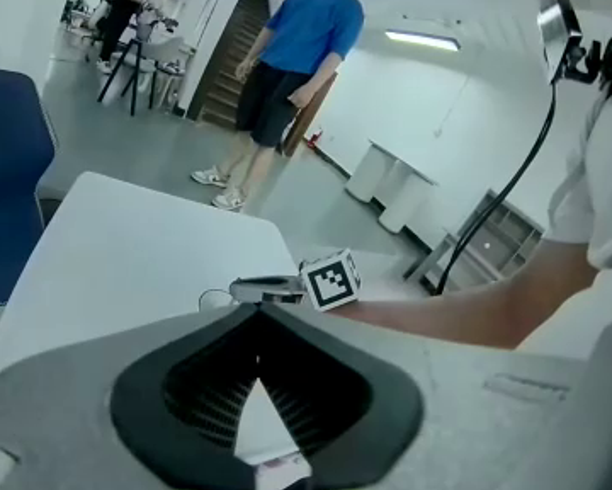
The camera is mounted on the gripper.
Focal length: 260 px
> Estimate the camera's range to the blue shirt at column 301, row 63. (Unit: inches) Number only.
41.4
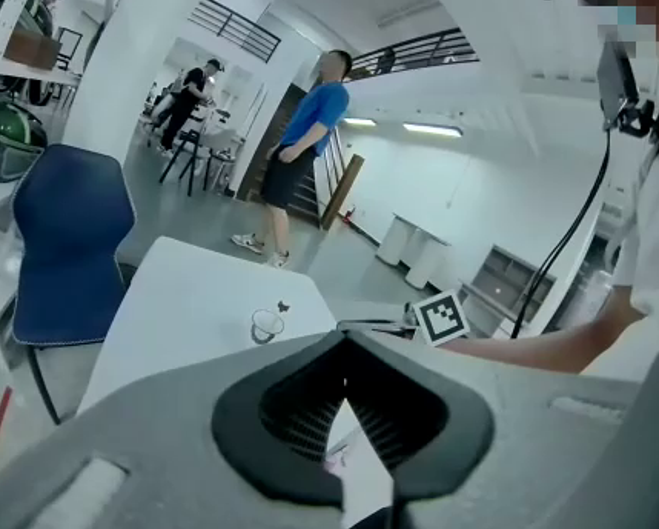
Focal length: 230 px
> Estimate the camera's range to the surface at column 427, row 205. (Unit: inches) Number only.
137.1
